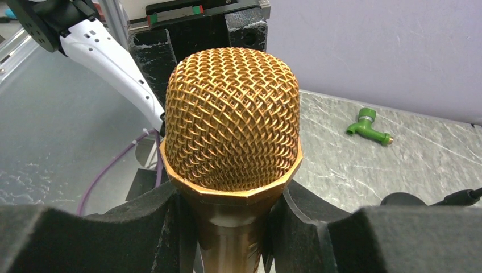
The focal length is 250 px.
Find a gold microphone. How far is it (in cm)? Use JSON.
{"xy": [231, 145], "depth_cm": 6.9}
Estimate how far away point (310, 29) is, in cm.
55.5
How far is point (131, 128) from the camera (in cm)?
52.9
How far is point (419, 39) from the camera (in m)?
0.533
